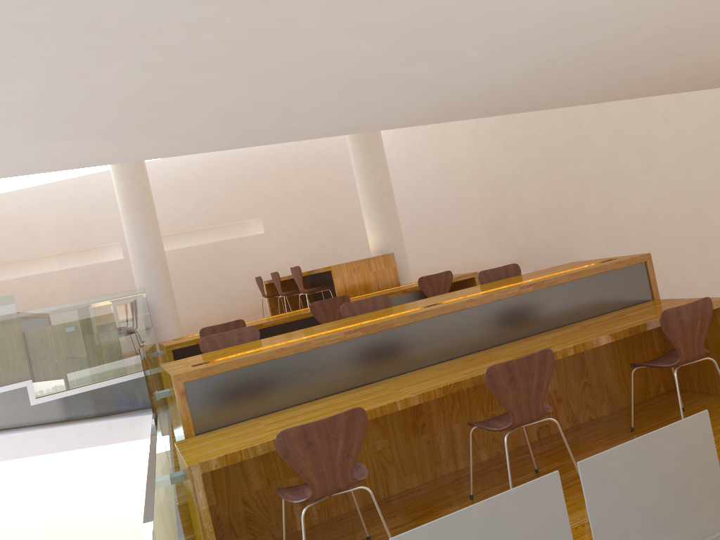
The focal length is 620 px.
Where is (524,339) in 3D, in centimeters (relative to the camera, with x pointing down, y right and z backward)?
(42, 99, -375)

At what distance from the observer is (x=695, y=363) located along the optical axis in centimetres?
395

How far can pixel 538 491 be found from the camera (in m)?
1.47

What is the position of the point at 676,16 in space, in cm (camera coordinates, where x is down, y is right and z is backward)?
(-42, 53, -104)

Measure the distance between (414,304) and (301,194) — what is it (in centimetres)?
665

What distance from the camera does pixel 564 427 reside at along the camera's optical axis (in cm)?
381

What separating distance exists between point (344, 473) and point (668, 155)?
180 inches

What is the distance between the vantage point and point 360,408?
252 cm

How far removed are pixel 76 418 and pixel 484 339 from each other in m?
4.13

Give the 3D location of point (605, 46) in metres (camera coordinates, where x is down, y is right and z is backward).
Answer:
(-0.40, 0.44, -1.13)

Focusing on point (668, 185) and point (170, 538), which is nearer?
point (170, 538)

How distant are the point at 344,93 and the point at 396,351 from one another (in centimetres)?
253

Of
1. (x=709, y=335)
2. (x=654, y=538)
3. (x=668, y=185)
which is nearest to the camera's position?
(x=654, y=538)

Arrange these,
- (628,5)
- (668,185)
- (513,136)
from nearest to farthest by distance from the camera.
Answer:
(628,5) < (668,185) < (513,136)

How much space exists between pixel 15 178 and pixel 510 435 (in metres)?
8.26

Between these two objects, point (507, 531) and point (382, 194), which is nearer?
point (507, 531)

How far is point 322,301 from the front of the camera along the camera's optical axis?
18.1 ft

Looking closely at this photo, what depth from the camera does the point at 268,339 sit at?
3848mm

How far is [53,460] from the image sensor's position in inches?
352

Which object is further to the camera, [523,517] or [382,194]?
[382,194]

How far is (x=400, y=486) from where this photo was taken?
3.38 meters

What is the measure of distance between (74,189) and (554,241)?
6794mm

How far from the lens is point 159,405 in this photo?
3.39 meters
